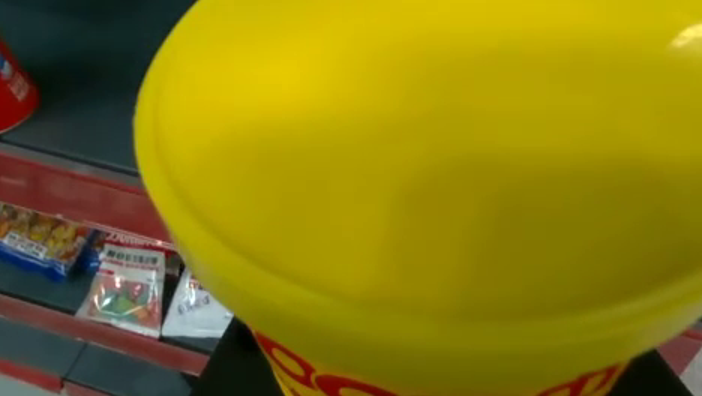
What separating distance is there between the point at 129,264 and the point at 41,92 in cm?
39.9

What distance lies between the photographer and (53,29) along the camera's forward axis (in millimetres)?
428

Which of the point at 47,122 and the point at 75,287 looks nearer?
the point at 47,122

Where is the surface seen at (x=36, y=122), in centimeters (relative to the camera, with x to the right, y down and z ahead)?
(-22.1, -5.3, 35.9)

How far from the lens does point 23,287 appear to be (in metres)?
0.74

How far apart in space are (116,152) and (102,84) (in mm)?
76

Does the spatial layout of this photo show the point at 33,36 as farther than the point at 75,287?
No

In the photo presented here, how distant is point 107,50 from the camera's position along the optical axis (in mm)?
408

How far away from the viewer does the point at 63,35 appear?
421mm

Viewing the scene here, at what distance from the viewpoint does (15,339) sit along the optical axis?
1.11 m

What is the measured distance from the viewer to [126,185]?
1.060 ft

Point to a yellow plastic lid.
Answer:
(468, 177)

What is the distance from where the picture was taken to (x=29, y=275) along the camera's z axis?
0.75 m

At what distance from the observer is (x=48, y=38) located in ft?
1.38

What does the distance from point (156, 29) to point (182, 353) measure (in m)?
0.45

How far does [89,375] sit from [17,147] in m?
0.90

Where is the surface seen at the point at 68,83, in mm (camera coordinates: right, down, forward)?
(-212, -86, 384)

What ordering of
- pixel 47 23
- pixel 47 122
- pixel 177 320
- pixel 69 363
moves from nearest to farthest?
pixel 47 122, pixel 47 23, pixel 177 320, pixel 69 363
